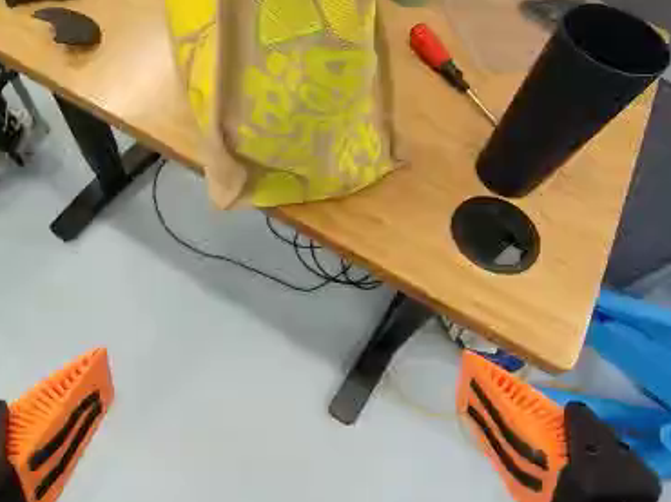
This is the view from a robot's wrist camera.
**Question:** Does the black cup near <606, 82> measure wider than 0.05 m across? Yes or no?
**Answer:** yes

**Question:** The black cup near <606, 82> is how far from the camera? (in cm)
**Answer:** 33.5 cm

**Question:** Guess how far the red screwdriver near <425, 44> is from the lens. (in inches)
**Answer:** 21.9 in

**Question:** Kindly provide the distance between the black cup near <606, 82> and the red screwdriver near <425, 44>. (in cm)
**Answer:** 27.4 cm

